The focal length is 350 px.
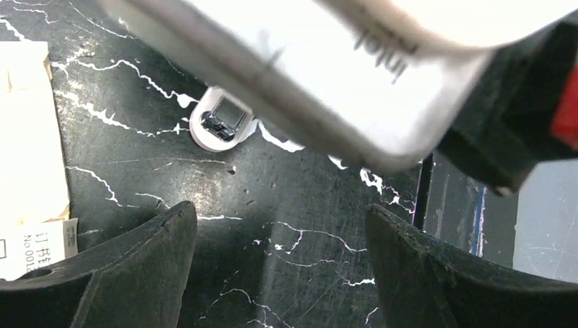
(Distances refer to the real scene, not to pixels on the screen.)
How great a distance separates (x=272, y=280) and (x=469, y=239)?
18.3 cm

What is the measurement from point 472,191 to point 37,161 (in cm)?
29.7

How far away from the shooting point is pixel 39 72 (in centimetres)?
13.5

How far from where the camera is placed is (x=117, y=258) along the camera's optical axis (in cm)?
8.5

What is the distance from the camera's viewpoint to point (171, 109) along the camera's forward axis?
0.172m

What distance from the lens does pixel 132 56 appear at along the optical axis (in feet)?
0.541

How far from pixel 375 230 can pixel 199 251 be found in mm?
89

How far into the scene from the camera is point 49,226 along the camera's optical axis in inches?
4.97

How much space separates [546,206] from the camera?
35.1 cm

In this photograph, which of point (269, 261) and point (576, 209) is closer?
point (269, 261)

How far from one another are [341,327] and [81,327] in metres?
0.176

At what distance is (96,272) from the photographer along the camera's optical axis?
7.4 centimetres

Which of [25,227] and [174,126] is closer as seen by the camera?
[25,227]

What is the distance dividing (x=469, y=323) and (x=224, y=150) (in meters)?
0.141

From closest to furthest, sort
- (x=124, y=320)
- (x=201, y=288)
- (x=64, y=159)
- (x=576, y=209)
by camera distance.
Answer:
(x=124, y=320)
(x=64, y=159)
(x=201, y=288)
(x=576, y=209)

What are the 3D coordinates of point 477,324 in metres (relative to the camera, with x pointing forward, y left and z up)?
(0.063, -0.034, -0.029)

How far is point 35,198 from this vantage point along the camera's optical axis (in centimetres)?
12.8

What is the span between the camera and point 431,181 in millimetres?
269

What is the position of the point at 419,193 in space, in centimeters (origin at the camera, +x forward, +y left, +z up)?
(26.0, -9.8, -2.2)

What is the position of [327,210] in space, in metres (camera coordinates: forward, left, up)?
(0.214, -0.023, -0.029)

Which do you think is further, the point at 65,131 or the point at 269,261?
the point at 269,261

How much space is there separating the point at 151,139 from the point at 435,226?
21.3 centimetres

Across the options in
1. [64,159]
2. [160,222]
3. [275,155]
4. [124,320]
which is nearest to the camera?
[124,320]
